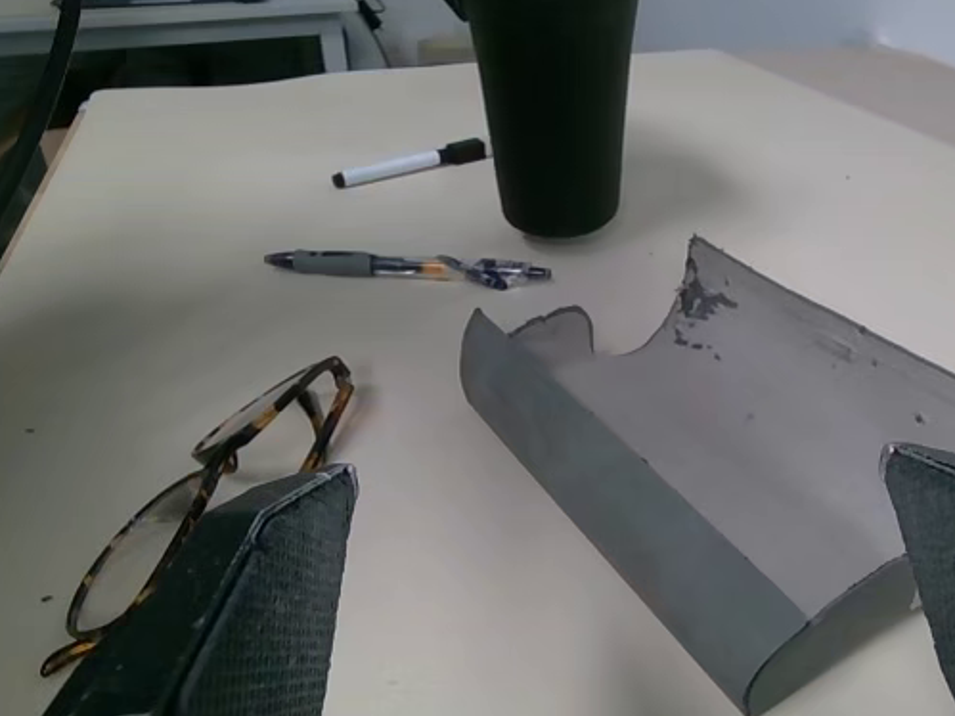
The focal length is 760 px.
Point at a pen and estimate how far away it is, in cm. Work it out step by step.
Location: (488, 270)
Edges: (266, 261), (549, 276)
Apparent size = sqrt((549 - 266)^2 + (276 - 261)^2) = 283 px
True size: about 13.6 cm
Depth = focal length * true size / apparent size = 760 * 13.6 / 283 = 36.5 cm
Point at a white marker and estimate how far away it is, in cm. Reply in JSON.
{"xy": [467, 154], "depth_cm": 48.1}
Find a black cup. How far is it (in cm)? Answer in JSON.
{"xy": [552, 41], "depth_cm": 30.4}
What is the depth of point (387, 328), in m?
0.318
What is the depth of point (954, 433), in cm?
21.1
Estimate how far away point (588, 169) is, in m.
0.348
